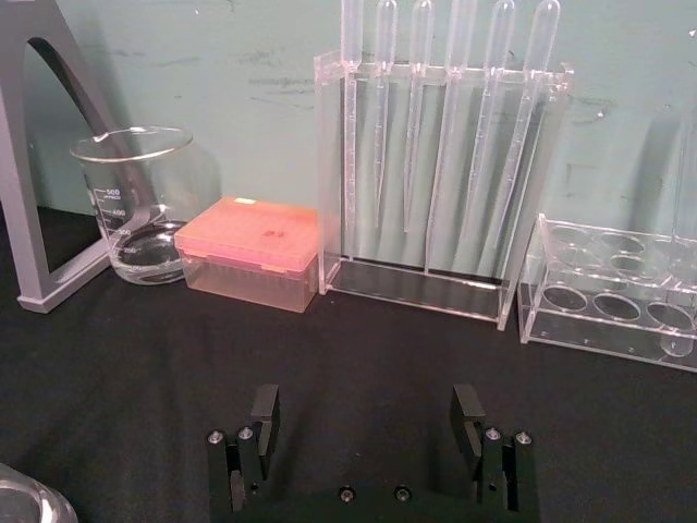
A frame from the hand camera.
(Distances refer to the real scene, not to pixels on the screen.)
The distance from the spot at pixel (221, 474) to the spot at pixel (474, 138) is 296mm.
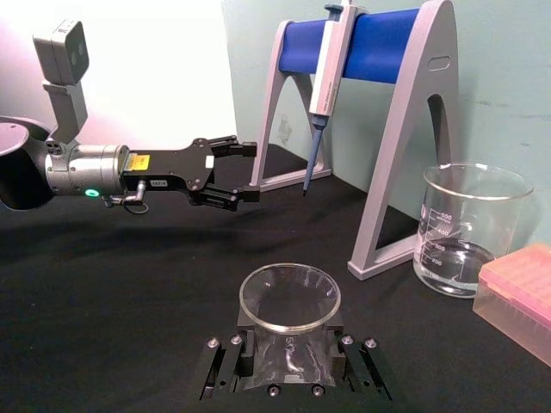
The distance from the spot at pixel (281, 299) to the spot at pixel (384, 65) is 284mm.
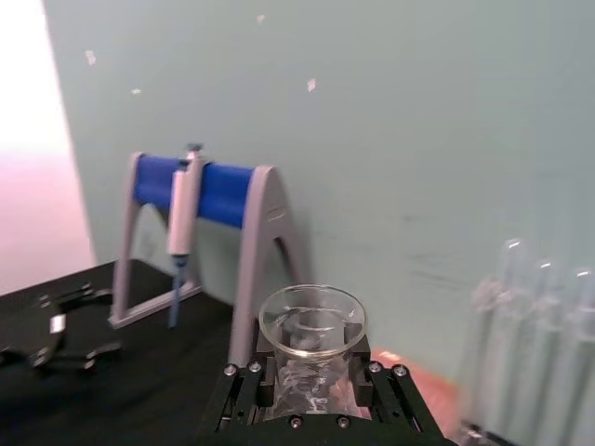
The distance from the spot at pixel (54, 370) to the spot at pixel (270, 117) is 371mm.
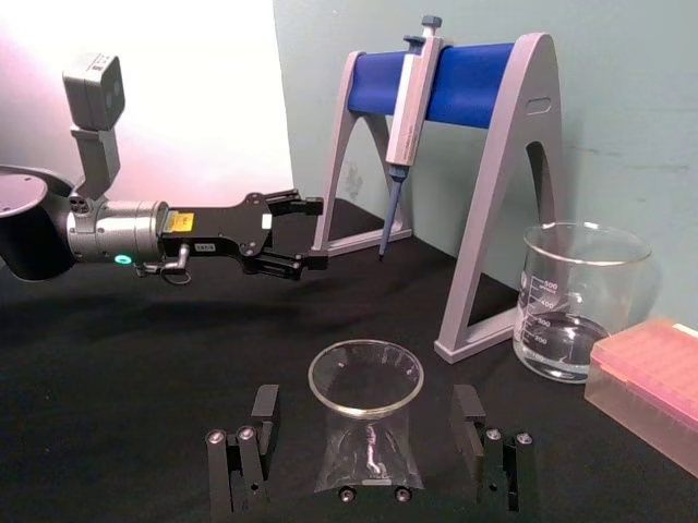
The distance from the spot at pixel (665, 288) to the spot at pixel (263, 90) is 914mm.
